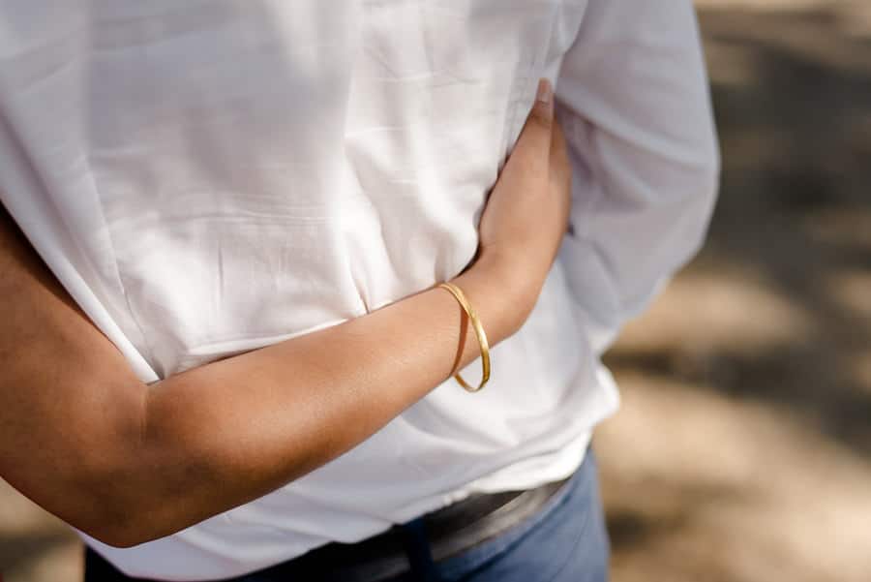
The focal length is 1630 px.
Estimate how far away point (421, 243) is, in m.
0.945
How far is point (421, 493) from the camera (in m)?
0.990
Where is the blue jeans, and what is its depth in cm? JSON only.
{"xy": [499, 557], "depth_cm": 105.0}
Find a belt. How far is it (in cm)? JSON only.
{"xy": [395, 539], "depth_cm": 101.5}
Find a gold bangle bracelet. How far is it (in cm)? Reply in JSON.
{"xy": [477, 334], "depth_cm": 93.1}
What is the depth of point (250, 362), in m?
0.875
